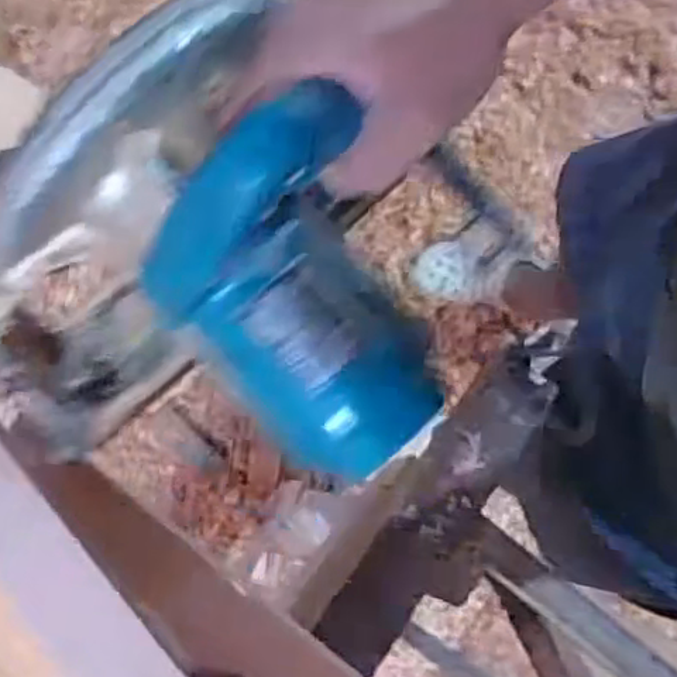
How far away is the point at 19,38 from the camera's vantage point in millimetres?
1286

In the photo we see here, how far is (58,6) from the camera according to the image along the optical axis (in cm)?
133.9

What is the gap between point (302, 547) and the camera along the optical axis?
0.551m

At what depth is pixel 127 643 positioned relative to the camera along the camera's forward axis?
0.445 meters

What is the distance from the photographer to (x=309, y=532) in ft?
1.819

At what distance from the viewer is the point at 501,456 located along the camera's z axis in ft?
1.890

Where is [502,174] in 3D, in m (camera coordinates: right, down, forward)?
(0.248, -0.262, 1.397)

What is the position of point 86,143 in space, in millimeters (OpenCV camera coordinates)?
(-107, -83, 348)

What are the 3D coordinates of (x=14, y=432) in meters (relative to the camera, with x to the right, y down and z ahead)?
(-0.188, 0.054, 0.474)

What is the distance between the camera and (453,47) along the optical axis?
340 mm

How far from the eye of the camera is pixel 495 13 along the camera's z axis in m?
0.345

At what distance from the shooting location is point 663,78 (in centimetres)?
140.7
